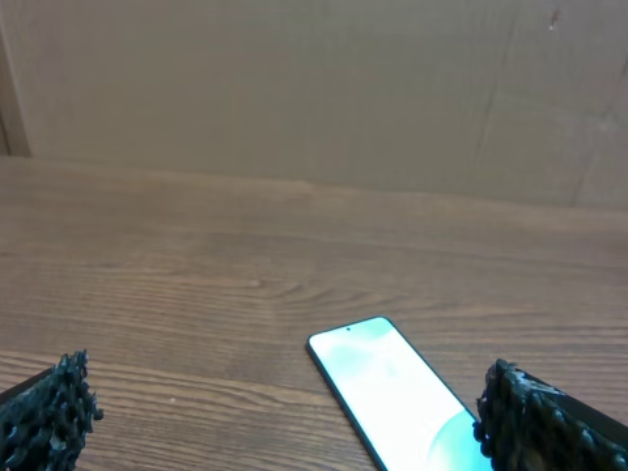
Relative to the jaws and in their own frame, the phone is 7.9 cm to the right, 15.6 cm down and 12.6 cm forward.
